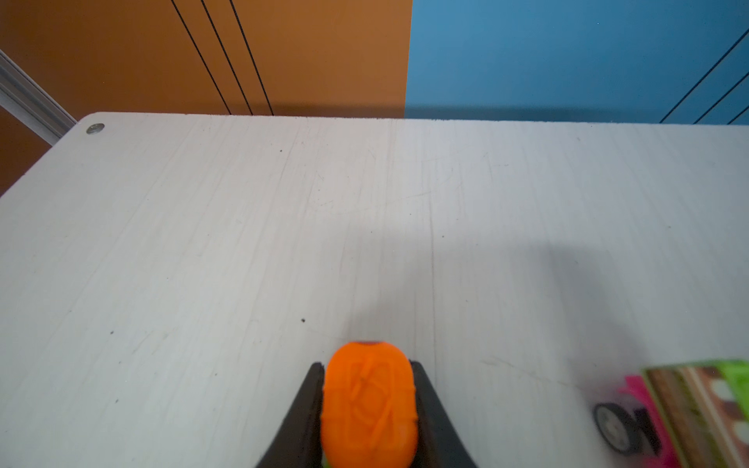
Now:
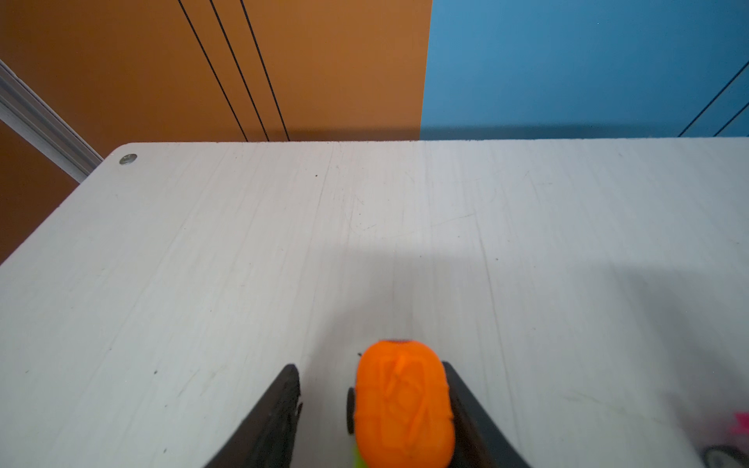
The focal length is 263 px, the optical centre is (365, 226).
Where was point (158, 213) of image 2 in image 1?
[122, 183]
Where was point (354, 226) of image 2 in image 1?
[311, 201]
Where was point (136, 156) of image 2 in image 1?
[103, 125]
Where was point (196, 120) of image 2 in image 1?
[177, 91]
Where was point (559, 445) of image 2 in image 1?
[470, 401]
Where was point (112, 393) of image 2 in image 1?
[71, 350]
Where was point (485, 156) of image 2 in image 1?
[448, 136]
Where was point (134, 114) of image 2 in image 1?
[113, 82]
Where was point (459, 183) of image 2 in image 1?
[419, 162]
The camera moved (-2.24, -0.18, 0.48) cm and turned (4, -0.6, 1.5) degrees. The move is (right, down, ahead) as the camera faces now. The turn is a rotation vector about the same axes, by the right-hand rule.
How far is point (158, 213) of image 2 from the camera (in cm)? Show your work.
In image 1: (122, 183)
Lens distortion: small
Corrected for the turn = (122, 183) rotated by (-4, 0.6, -1.5) degrees = (128, 208)
Parallax in x = 128 - 158 = -30 px
Pixels from centre = 128 - 365 = -237 px
Depth = (focal length * move right - pixels from centre * move ahead) / parallax = (263 * (-2.24) - (-237) * 0.48) / (-30) = (-589.12 - (-113.76)) / (-30) = -475.36 / (-30) = 15.8 cm
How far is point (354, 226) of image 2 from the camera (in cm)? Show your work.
In image 1: (311, 201)
Lens distortion: small
Corrected for the turn = (311, 201) rotated by (-4, 0.6, -1.5) degrees = (314, 221)
Parallax in x = 314 - 354 = -40 px
Pixels from centre = 314 - 365 = -51 px
Depth = (focal length * move right - pixels from centre * move ahead) / parallax = (263 * (-2.24) - (-51) * 0.48) / (-40) = (-589.12 - (-24.48)) / (-40) = -564.64 / (-40) = 14.1 cm
